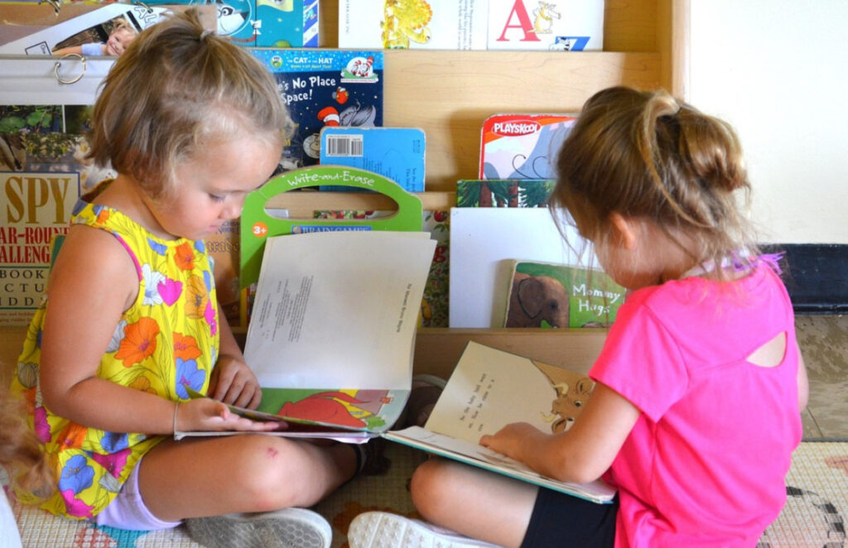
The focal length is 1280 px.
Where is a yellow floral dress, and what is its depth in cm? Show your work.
Position in the image: (129, 358)
Opposite edges: (60, 514), (182, 239)
Apparent span = √((182 − 60)² + (514 − 239)²) = 301 px
Physical span ≈ 30.8 cm
Depth = focal length × physical span / apparent span = 1280 × 30.8 / 301 = 131.0 cm
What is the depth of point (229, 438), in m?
1.291
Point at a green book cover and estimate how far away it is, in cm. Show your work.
Position in the image: (561, 296)
Opposite edges: (508, 295), (623, 299)
Apparent span = √((623 − 508)² + (299 − 295)²) = 115 px
Physical span ≈ 14.3 cm
Depth = focal length × physical span / apparent span = 1280 × 14.3 / 115 = 159.2 cm
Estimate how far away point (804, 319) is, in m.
1.929
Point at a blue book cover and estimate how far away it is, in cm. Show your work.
Position in the image: (324, 94)
Opposite edges: (280, 162), (382, 52)
Apparent span = √((382 − 280)² + (162 − 52)²) = 150 px
Physical span ≈ 18.8 cm
Depth = focal length × physical span / apparent span = 1280 × 18.8 / 150 = 160.4 cm
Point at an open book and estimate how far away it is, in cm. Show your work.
Position in the image: (334, 332)
Opposite edges: (296, 436), (373, 233)
Apparent span = √((373 − 296)² + (436 − 233)²) = 217 px
Physical span ≈ 25.3 cm
Depth = focal length × physical span / apparent span = 1280 × 25.3 / 217 = 149.2 cm
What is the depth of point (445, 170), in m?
1.655
